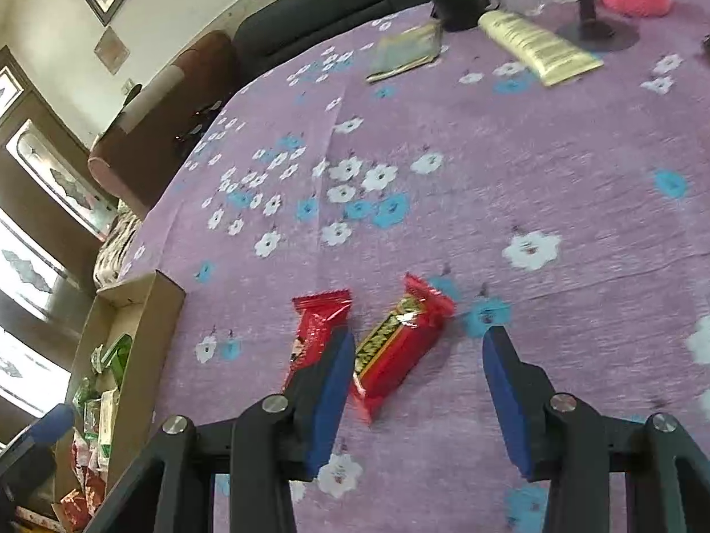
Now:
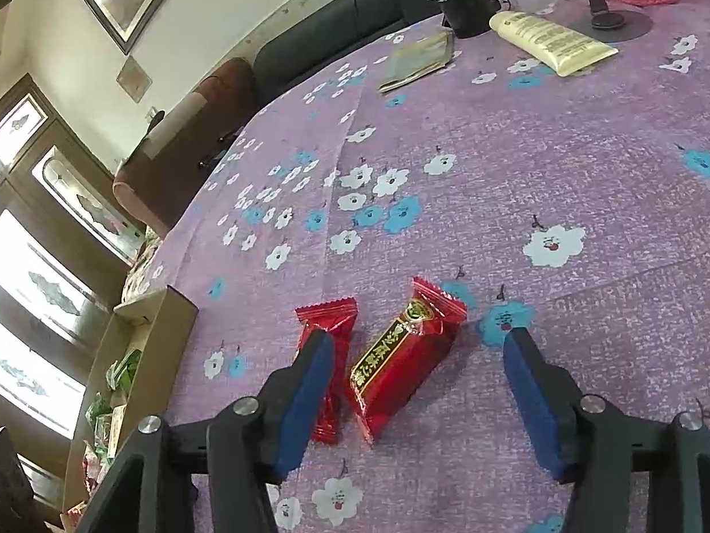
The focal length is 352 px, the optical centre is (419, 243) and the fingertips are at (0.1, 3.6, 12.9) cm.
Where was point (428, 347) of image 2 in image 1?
[419, 338]
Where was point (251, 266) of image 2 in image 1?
[239, 251]
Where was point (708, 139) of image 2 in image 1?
[679, 160]
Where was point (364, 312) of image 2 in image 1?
[357, 302]
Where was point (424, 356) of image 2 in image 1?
[416, 346]
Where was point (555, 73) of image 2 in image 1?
[540, 80]
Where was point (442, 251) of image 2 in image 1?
[429, 248]
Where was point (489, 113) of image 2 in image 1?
[475, 116]
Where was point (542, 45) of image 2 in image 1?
[530, 52]
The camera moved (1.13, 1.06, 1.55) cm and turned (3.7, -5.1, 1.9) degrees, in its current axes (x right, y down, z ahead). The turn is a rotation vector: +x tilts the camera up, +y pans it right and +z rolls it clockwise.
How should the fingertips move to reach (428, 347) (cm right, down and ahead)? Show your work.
Match in image 1: (419, 338)
Lens distortion: small
Corrected for the turn = (419, 338) rotated by (-3.7, 5.1, -1.9) degrees = (454, 363)
Parallax in x = 454 - 428 = 26 px
Pixels from centre = 454 - 419 = 35 px
Depth = (focal length * move right - pixels from centre * move ahead) / parallax = (352 * 1.13 - 35 * 1.55) / 26 = (397.76 - 54.25) / 26 = 343.51 / 26 = 13.2 cm
Right of the camera = (x - centre x) * depth / focal length = (428 - 419) * 13.2 / 352 = 0.3 cm
Down from the camera = (y - centre y) * depth / focal length = (347 - 243) * 13.2 / 352 = 3.9 cm
Offset = (right, down, depth) - fingertips = (0.3, 3.9, 13.2) - (0.1, 3.6, 12.9) = (0.2, 0.3, 0.3) cm
If I closed now, would that point be between the fingertips? yes
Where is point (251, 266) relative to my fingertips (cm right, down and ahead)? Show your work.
Match in image 1: (239, 251)
Lens distortion: too large to triangulate
Depth: about 25.7 cm
Right of the camera: about -13.4 cm
Down from the camera: about 1.8 cm
Offset = (right, down, depth) - fingertips = (-13.4, 1.8, 25.7) - (0.1, 3.6, 12.9) = (-13.5, -1.8, 12.8) cm
If I closed now, would that point be between the fingertips? no
